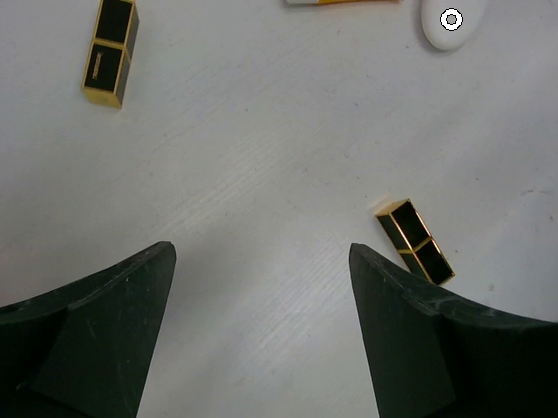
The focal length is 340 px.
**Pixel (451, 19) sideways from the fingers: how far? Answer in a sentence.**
I'd say 0.168m to the right.

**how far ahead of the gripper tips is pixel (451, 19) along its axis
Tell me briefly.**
About 0.253m, forward only.

